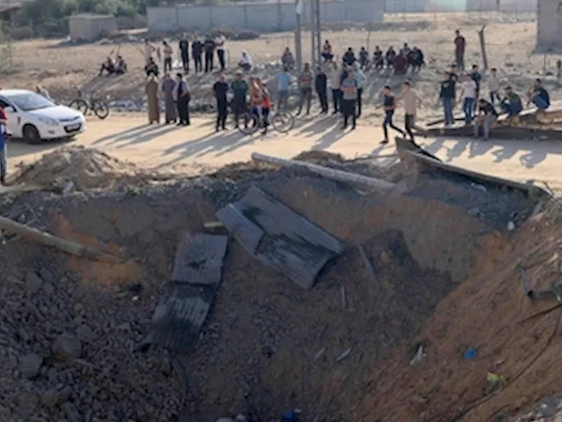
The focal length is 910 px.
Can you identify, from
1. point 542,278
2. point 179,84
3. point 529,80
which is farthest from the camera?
point 529,80

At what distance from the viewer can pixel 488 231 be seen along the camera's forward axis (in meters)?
12.5

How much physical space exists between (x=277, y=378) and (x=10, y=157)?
11.5 m

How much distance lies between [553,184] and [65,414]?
27.9 ft

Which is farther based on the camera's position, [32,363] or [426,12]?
[426,12]

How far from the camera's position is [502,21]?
209 ft

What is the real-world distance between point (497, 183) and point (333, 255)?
2.65 meters

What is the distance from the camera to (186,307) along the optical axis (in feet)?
42.7

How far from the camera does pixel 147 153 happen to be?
20780mm

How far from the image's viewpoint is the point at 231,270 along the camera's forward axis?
13.4 meters

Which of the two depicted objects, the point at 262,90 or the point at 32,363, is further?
the point at 262,90

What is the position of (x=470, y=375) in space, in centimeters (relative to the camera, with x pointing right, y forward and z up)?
(228, 1078, -198)

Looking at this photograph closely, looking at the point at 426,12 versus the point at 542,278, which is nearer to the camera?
the point at 542,278

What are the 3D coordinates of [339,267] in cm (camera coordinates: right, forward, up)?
(86, 1324, -83)

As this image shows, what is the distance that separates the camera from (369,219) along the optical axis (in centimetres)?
1350

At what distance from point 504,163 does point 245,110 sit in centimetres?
783

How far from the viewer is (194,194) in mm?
14332

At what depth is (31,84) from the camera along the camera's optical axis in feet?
119

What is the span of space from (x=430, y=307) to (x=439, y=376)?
57.6 inches

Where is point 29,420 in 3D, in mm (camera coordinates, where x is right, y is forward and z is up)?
(-2964, 10998, -2486)

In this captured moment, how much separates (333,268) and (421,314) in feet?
5.31

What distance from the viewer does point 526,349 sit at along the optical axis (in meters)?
10.6

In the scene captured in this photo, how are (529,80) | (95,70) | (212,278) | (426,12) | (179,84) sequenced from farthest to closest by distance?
(426,12)
(95,70)
(529,80)
(179,84)
(212,278)
